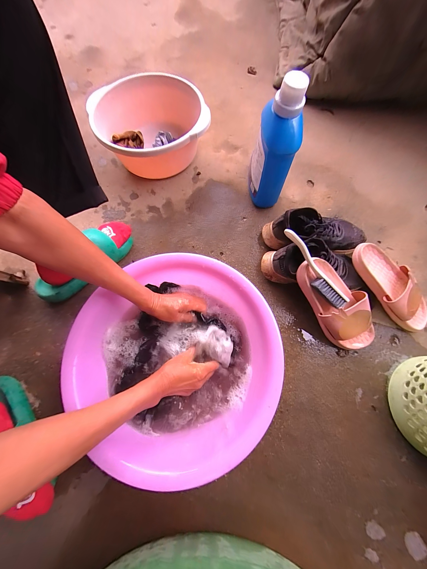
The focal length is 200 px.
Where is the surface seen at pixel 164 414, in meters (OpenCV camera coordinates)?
(-0.094, 0.250, 0.388)

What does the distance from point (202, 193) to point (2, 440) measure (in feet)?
2.06

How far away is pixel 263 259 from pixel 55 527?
689 millimetres

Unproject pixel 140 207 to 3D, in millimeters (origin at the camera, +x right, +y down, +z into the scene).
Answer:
(-217, -229, 599)

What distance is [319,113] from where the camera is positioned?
71.9 cm

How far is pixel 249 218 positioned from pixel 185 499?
2.202 ft

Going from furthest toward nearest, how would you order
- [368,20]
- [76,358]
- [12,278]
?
[368,20], [12,278], [76,358]

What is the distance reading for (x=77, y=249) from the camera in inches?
11.74

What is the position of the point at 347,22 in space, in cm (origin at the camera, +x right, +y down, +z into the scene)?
(40.0, -78.0, 60.0)

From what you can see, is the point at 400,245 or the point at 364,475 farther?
the point at 400,245

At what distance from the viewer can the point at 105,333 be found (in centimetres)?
41.8

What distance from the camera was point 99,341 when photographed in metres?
0.41

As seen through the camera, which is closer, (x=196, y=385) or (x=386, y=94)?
(x=196, y=385)

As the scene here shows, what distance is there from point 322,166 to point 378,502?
84.7 cm

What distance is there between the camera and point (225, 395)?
0.42m

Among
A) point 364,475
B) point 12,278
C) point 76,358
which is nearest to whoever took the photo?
point 76,358

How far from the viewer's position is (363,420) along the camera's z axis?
43.4 cm

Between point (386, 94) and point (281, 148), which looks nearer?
point (281, 148)

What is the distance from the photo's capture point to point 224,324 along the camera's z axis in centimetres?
45.3

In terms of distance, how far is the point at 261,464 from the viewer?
412 mm

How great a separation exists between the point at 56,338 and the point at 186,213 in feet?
1.52

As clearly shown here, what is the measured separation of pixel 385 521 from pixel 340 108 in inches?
45.16

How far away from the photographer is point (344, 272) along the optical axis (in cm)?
49.3
